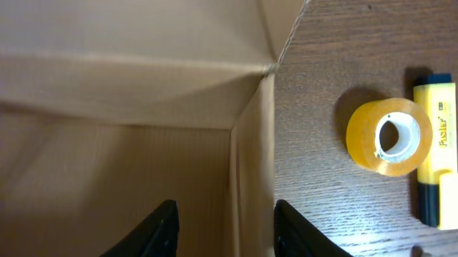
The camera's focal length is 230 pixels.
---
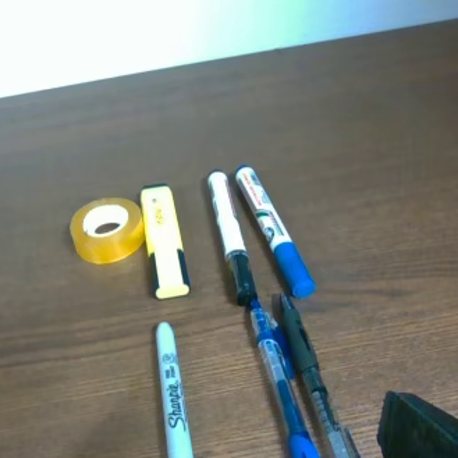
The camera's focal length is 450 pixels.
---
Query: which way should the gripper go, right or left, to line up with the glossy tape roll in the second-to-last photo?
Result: right
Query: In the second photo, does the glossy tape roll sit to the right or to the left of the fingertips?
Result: left
